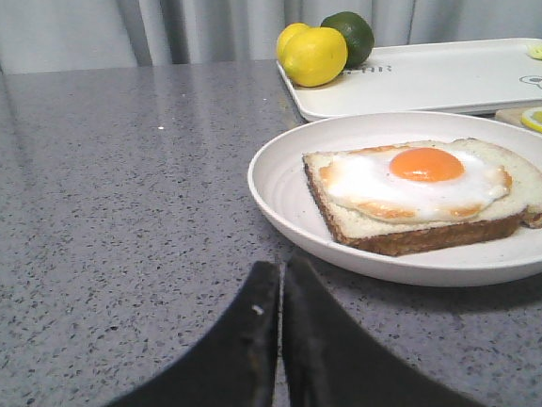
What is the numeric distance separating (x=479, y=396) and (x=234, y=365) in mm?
133

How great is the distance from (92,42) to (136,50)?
60 millimetres

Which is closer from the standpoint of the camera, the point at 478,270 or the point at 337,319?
the point at 337,319

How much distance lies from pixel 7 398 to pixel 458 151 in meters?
0.269

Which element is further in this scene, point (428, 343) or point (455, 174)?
point (455, 174)

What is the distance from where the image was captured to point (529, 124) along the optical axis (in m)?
0.341

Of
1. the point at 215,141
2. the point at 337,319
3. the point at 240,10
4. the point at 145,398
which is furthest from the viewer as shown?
the point at 240,10

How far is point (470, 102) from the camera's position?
0.446m

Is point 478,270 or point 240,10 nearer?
point 478,270

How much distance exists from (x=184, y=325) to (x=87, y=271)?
0.072 meters

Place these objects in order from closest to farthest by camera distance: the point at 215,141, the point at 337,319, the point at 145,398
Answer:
the point at 145,398, the point at 337,319, the point at 215,141

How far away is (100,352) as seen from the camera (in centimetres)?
19.7

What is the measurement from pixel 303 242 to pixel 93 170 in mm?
213

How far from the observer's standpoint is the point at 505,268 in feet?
0.614

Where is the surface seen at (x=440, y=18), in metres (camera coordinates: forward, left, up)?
(0.701, -0.262, 0.285)

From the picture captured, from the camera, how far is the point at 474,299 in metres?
0.211

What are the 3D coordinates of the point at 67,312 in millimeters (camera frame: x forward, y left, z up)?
(220, 95, -50)

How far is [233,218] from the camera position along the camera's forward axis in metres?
0.284

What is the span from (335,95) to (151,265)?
1.027 ft

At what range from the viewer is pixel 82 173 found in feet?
1.171

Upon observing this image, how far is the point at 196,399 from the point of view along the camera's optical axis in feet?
0.205

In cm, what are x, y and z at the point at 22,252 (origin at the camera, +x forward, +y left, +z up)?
(26.7, 14.1, -2.7)

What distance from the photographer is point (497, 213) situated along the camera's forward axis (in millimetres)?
239
